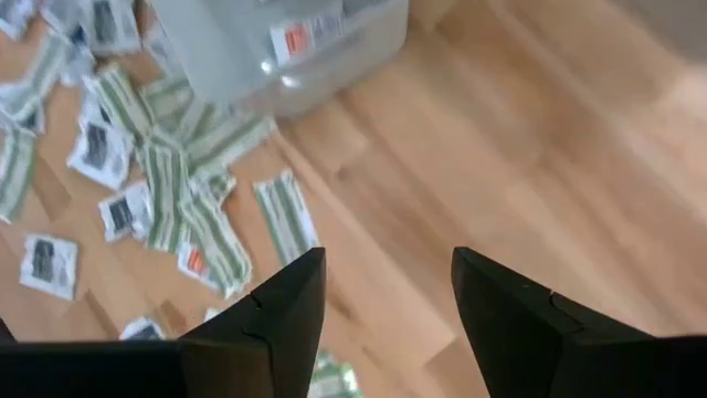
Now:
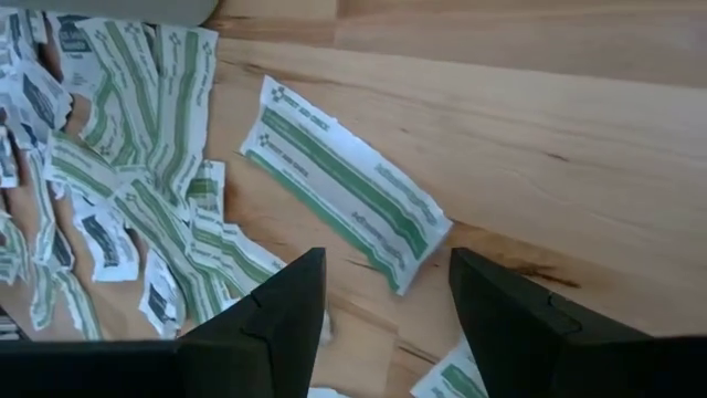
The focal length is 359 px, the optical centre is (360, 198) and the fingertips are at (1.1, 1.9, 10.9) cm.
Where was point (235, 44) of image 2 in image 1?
[282, 138]
